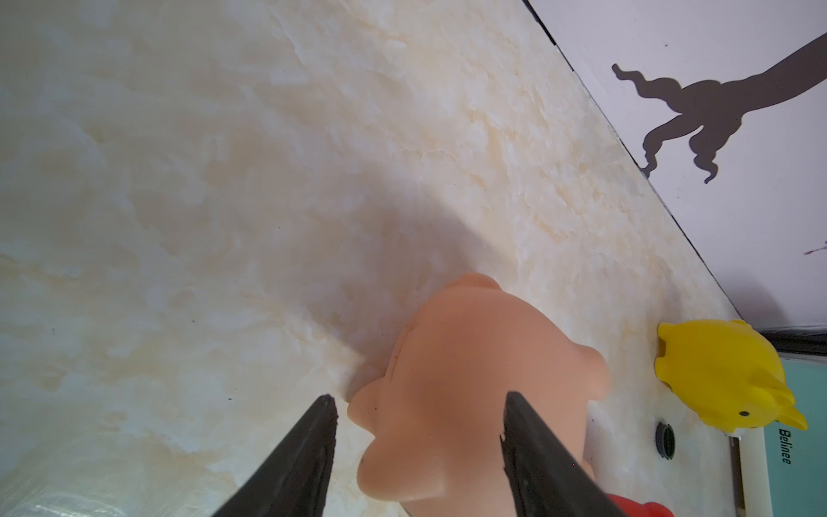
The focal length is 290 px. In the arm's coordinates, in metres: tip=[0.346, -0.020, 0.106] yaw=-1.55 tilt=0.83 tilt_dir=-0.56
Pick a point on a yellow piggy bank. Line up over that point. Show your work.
Yellow piggy bank: at (719, 367)
Spot straight below the gripper: (336, 366)
Offset right in the picture ≈ 0.411 m
Offset up in the picture ≈ -0.031 m
Picture right, in the arm's axes = (cos(yaw), sin(yaw)) = (cos(-1.55), sin(-1.55)) = (0.021, -1.000)
Picture up, in the arm's axes = (-sin(yaw), cos(yaw)) = (1.000, 0.021)
Move = offset right * picture right + offset up * picture up = 0.411 * (0.021, -1.000) + (-0.031) * (1.000, 0.021) = (-0.022, -0.412) m
New position = tip + move = (0.346, -0.020) + (-0.022, -0.412) = (0.324, -0.432) m
Distance to move = sqrt((-0.022)^2 + (-0.412)^2) = 0.413 m
Lined up already (within 0.02 m)? 0.413 >= 0.02, so no
